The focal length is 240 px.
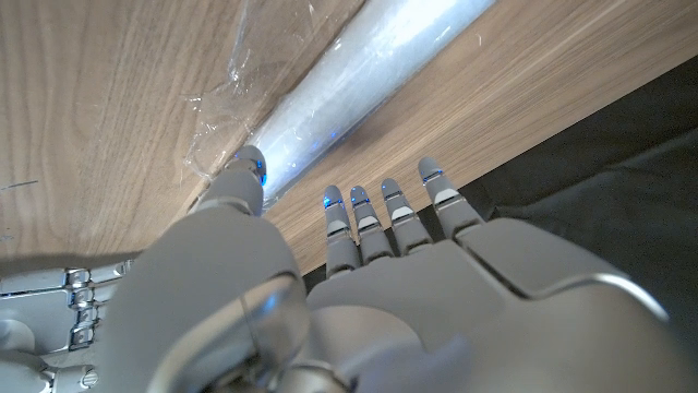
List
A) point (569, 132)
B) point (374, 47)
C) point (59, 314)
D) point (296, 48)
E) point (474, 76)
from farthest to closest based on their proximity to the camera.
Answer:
point (569, 132) → point (59, 314) → point (474, 76) → point (296, 48) → point (374, 47)

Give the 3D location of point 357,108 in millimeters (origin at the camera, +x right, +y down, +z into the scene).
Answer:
(9, -56, 156)

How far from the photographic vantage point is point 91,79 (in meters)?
0.149

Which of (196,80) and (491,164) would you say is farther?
(491,164)

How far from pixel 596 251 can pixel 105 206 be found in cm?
53.2

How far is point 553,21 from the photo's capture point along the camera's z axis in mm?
192

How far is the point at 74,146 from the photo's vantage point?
7.24 inches

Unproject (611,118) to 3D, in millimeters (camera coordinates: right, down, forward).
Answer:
(330, -96, 300)

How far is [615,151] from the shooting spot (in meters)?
0.286

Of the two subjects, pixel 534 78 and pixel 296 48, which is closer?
pixel 296 48

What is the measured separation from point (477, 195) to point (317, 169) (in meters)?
0.263

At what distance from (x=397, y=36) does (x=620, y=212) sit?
326mm

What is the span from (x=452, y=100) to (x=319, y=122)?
5.91 inches

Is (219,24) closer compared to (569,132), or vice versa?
(219,24)

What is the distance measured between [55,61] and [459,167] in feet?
1.284

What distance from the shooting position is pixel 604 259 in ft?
0.893

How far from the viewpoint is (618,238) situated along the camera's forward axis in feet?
0.875

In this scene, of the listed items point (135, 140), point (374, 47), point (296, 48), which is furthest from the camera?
point (135, 140)

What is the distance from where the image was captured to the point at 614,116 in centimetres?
29.8

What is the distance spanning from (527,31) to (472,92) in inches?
2.11

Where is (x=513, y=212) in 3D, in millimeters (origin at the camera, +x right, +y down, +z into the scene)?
(237, 12, 340)

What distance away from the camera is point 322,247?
48.1 cm

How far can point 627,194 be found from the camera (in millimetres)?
270
